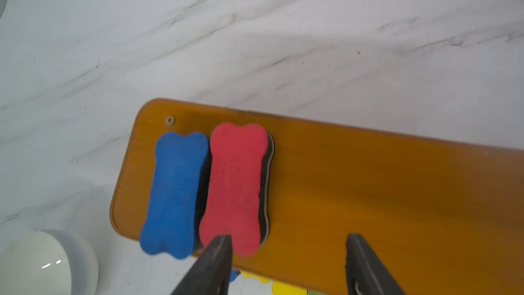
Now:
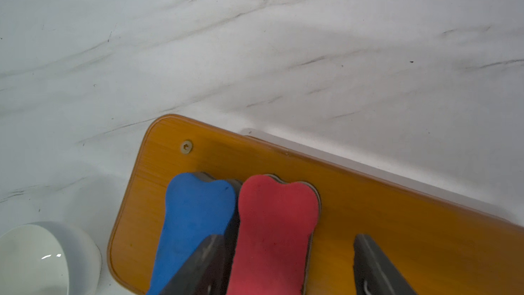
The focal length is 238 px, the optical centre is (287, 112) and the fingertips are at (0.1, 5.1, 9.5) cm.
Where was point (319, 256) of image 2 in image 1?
[276, 181]
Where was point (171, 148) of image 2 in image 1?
[157, 124]
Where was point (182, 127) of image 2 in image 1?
[165, 106]
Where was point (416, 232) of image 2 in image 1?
[348, 151]
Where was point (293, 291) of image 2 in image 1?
[254, 199]
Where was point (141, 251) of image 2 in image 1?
[138, 207]
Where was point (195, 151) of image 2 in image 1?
[177, 122]
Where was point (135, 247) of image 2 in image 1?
[133, 205]
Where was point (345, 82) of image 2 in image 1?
[307, 75]
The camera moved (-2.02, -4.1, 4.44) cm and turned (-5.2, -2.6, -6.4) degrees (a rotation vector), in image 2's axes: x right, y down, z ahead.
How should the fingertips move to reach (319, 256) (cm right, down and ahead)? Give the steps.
Same point in image 1: (276, 181)
Lens distortion: small
With the camera's turn undone = (276, 181) rotated by (5.2, 2.6, 6.4) degrees = (281, 157)
Parallax in y = 157 - 256 = -99 px
Pixels from centre = 157 - 112 = 45 px
Depth = (focal length · move down - pixels from centre · move ahead) / parallax = (238 · (-4.1) - 45 · 4.44) / (-99) = (-975.8 - 199.8) / (-99) = -1175.6 / (-99) = 11.9 cm
Right of the camera ≈ 1.6 cm
Down from the camera ≈ 6.7 cm
From the fingertips = (right, down, depth) - fingertips = (1.6, 6.7, 11.9) - (0.1, 5.1, 9.5) = (1.5, 1.6, 2.4) cm
Between the fingers? no
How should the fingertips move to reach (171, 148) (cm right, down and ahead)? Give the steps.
Same point in image 1: (157, 124)
Lens distortion: small
With the camera's turn undone = (157, 124) rotated by (5.2, 2.6, 6.4) degrees = (171, 89)
Parallax in y = 89 - 148 = -59 px
Pixels from centre = 89 - 112 = -23 px
Depth = (focal length · move down - pixels from centre · move ahead) / parallax = (238 · (-4.1) - (-23) · 4.44) / (-59) = (-975.8 - (-102.12)) / (-59) = -873.68 / (-59) = 14.8 cm
Right of the camera = (x - centre x) · depth / focal length = (171 - 287) · 14.8 / 238 = -7.2 cm
Down from the camera = (y - centre y) · depth / focal length = (148 - 112) · 14.8 / 238 = 2.2 cm
From the fingertips = (right, down, depth) - fingertips = (-7.2, 2.2, 14.8) - (0.1, 5.1, 9.5) = (-7.3, -2.9, 5.3) cm
Between the fingers? no
